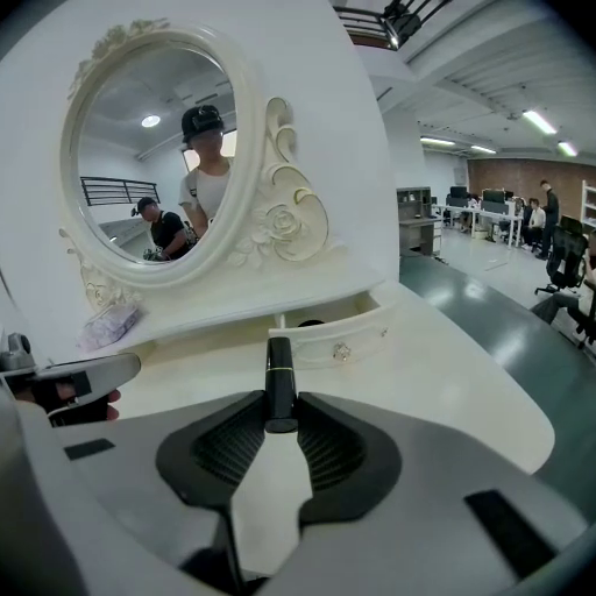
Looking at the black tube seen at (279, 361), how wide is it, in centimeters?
~1.9 centimeters

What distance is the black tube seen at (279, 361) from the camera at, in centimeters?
~12.2 centimeters

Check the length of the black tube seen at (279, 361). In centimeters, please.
~6.8 centimeters

